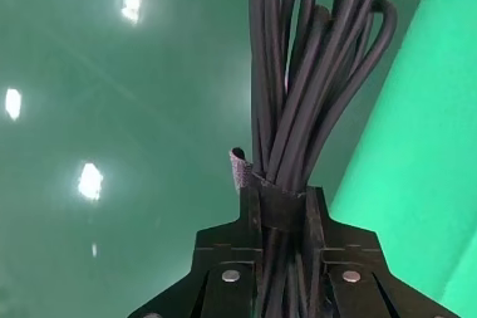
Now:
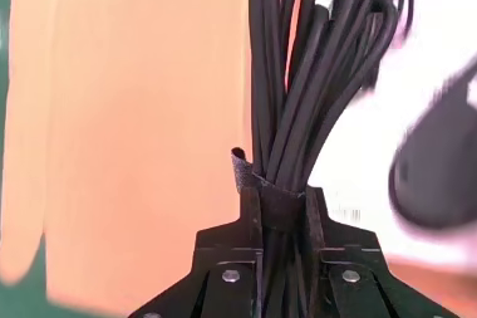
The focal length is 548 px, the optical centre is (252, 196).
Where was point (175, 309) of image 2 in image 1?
on the gripper
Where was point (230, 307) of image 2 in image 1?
on the gripper
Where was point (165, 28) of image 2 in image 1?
out of view
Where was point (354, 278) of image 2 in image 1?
on the gripper
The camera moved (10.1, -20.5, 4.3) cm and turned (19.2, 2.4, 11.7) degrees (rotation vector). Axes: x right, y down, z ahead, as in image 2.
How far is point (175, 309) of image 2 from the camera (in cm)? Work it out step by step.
In image 1: it moves with the camera, so can't triangulate
Estimated depth ≈ 11.1 cm
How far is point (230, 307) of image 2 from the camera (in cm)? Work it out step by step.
In image 1: it moves with the camera, so can't triangulate
Estimated depth ≈ 11.0 cm
